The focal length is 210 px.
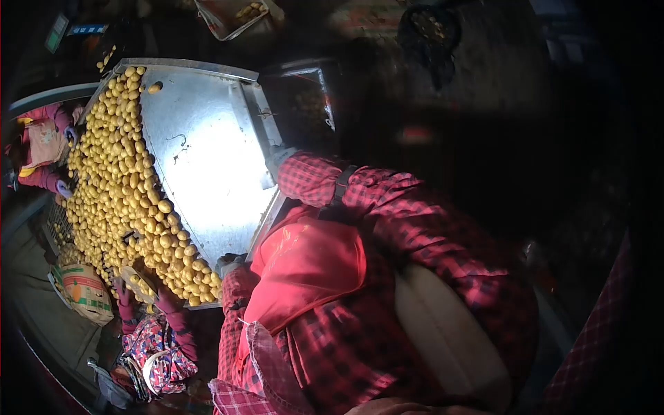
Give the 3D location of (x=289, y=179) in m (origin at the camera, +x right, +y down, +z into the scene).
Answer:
(-0.062, -0.052, 0.427)

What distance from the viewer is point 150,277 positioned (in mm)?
652

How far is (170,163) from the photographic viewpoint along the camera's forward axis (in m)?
0.544

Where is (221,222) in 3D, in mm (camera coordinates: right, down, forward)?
(-316, 54, 630)

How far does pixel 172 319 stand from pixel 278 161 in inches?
31.35

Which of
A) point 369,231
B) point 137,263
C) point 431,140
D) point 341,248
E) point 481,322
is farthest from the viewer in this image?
point 431,140

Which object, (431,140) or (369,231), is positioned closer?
(369,231)

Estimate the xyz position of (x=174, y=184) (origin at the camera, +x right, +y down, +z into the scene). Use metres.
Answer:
(-0.469, -0.068, 0.571)

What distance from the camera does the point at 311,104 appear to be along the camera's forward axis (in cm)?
96.0

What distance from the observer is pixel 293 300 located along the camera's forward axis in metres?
0.189

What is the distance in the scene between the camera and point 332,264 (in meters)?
0.220

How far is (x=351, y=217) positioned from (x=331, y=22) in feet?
3.897

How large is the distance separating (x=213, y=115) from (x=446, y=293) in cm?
62.6

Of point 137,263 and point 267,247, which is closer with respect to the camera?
point 267,247

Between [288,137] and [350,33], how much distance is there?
0.730 m

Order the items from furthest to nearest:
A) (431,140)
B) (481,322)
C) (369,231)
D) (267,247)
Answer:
(431,140)
(267,247)
(369,231)
(481,322)

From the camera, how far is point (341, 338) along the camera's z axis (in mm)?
123

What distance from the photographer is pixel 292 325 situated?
0.163 metres

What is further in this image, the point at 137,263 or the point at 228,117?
the point at 137,263

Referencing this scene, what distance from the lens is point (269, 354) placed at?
0.130 m

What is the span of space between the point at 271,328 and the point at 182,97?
638 mm

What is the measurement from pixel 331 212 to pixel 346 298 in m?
0.240

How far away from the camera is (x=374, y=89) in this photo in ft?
3.513
